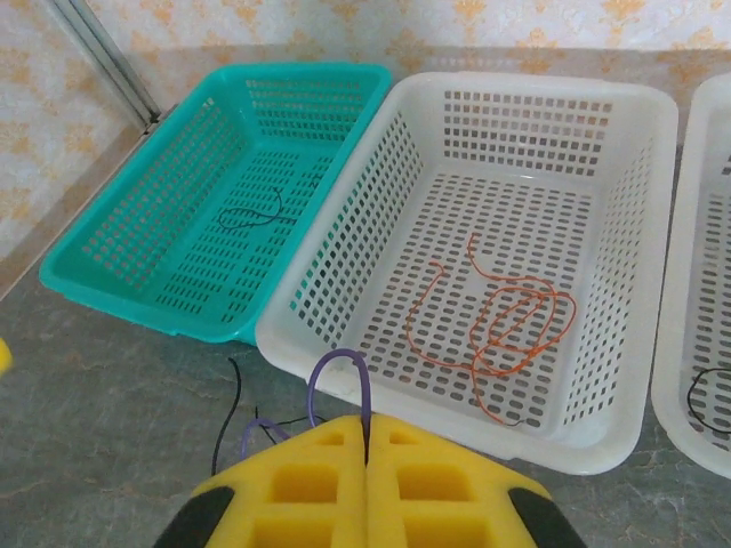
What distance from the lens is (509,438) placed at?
0.850ft

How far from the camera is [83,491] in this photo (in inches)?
16.01

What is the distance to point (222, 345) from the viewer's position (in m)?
0.463

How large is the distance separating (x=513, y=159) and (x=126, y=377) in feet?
1.564

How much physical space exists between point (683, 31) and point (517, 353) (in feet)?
1.088

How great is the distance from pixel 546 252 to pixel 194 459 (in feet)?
1.258

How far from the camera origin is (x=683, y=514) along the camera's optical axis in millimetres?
307

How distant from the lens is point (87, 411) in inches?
17.83

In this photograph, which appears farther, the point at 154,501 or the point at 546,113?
the point at 546,113

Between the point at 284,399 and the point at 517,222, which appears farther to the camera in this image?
the point at 517,222

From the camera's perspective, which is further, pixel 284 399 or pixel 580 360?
pixel 284 399

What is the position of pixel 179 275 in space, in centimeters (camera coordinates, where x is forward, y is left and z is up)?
(52.5, 22.4, -0.6)

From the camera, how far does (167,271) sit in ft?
1.738

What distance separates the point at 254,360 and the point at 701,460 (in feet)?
1.183

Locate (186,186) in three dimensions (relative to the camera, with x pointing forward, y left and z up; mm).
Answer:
(551, 227, 104)

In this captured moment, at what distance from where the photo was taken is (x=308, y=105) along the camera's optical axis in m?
0.559

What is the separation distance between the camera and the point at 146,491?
1.294ft

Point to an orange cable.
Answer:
[491, 320]
